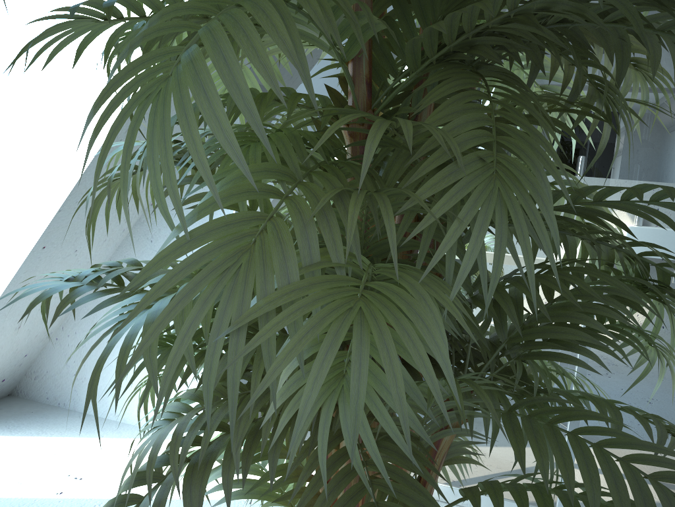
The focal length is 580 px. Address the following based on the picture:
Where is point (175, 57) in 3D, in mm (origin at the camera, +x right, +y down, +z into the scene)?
(-178, -216, 644)

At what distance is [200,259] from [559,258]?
0.85 ft

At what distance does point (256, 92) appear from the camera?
0.60 metres

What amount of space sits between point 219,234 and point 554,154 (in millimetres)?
284

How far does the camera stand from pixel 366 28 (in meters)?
0.54

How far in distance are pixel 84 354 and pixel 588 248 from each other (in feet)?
6.98

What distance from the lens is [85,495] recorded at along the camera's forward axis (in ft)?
5.96

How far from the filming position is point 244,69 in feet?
3.04

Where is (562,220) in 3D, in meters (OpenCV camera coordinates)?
(0.26, -0.04, 0.68)

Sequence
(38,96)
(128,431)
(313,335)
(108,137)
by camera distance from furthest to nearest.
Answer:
(128,431) > (38,96) > (108,137) > (313,335)

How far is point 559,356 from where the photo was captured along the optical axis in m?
0.67

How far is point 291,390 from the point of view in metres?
0.50

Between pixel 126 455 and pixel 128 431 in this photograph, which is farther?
pixel 128 431

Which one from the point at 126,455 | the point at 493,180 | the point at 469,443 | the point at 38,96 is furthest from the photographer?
the point at 126,455

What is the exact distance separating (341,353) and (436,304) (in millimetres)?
105

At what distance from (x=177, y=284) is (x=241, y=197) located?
0.34 m

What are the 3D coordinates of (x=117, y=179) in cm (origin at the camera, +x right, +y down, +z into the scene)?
(-29, -10, 76)

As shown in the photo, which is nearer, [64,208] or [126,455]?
[64,208]

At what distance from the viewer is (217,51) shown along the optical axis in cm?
38

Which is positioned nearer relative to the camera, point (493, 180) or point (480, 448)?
point (493, 180)

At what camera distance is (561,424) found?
1.82 meters

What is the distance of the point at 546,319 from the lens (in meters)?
0.66

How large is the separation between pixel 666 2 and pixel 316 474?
61 cm
